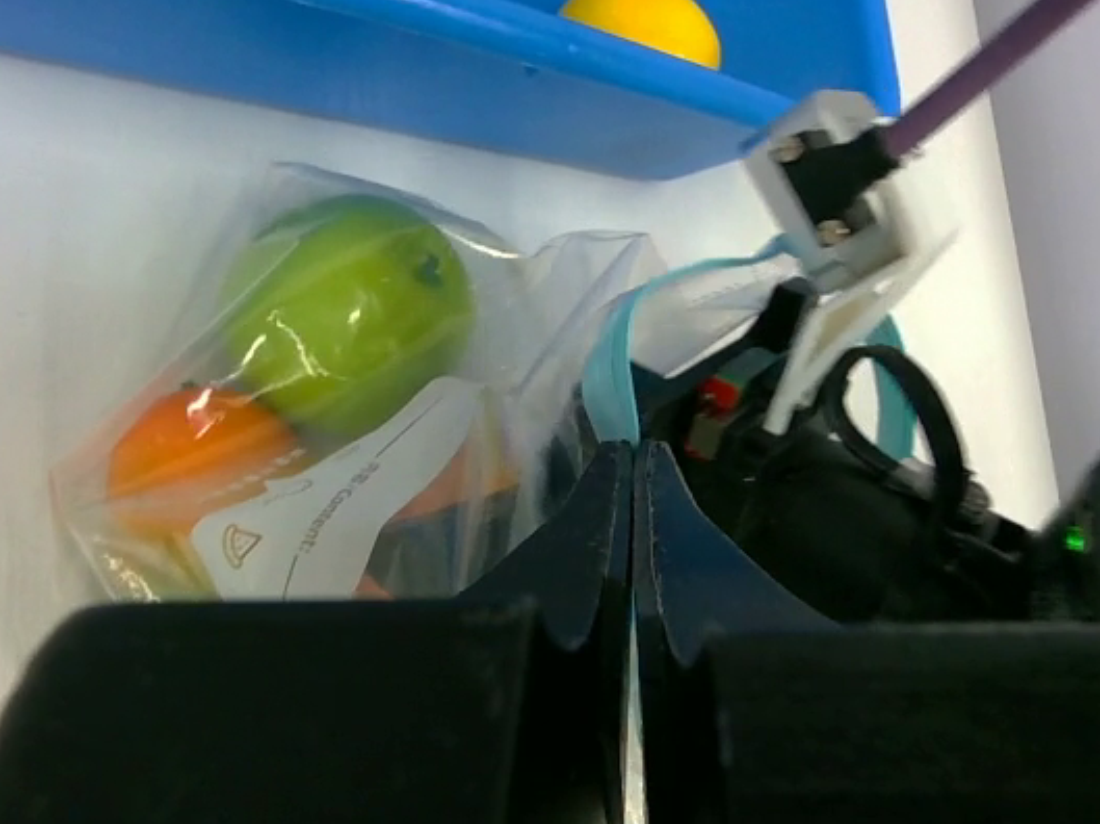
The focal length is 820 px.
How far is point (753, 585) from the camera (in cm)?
8.6
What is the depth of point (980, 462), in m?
0.61
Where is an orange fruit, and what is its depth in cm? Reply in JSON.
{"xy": [204, 450], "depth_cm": 24.1}
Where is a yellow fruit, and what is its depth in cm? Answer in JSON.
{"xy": [643, 9], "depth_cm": 34.9}
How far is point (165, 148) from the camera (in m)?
0.29
